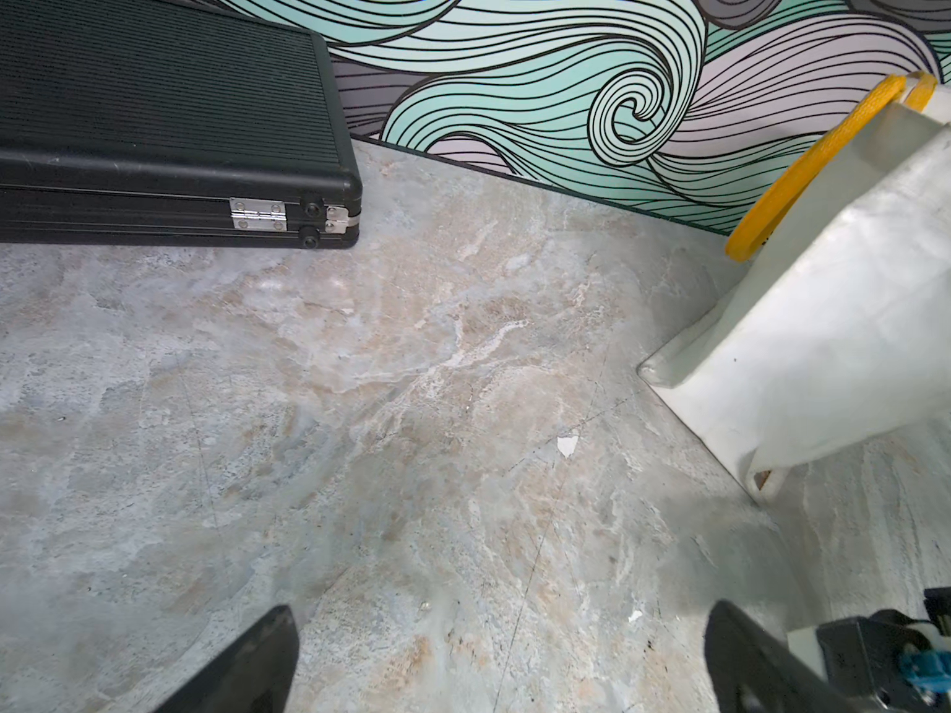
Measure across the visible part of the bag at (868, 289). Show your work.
True size ≈ 16.0 cm
Edges: (818, 171), (924, 418)
Size in the image = √((924 - 818)² + (418 - 171)²) = 269 px
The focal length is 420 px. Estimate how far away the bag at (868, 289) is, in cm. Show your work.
Depth = focal length · true size / size in the image = 420 · 16.0 / 269 = 25.0 cm
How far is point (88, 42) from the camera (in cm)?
28.7
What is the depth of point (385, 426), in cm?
27.6
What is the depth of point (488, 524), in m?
0.264
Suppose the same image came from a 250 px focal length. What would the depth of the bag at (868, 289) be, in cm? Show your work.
Depth = focal length · true size / size in the image = 250 · 16.0 / 269 = 14.9 cm
